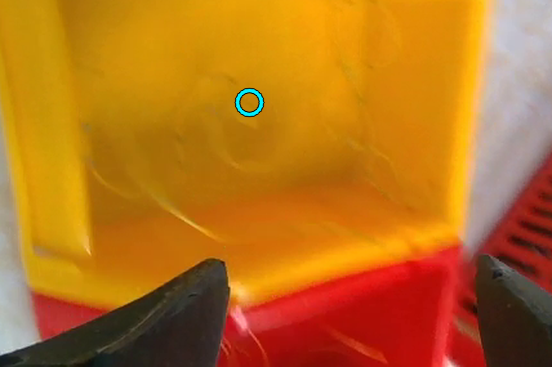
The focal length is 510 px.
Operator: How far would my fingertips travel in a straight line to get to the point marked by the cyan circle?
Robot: About 12.4 cm.
